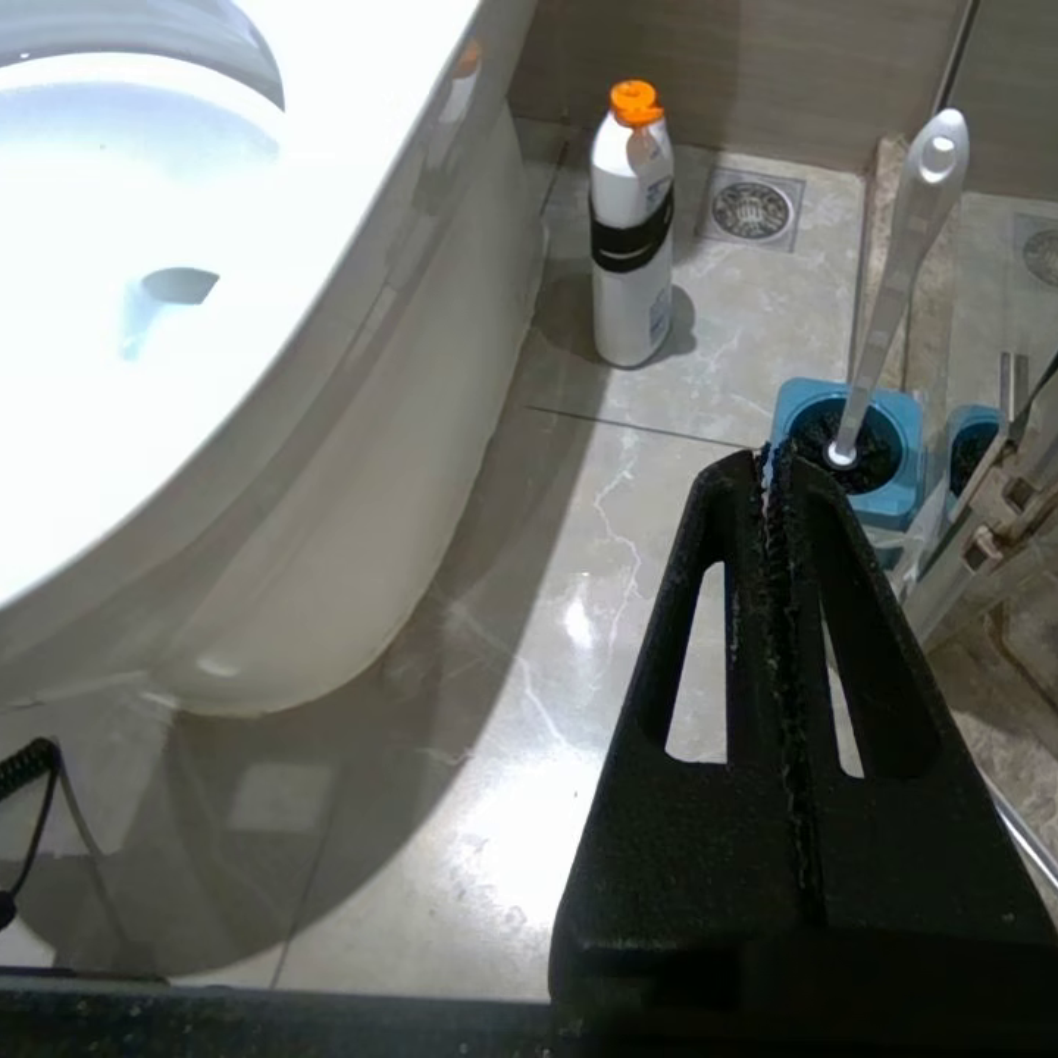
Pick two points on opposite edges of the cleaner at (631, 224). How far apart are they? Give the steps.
True size ≈ 6.1 cm
Endpoints: (591, 224), (670, 224)
Apparent size = 670 - 591 = 79 px
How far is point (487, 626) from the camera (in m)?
0.741
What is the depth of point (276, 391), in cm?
39.4
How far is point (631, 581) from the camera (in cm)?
76.1
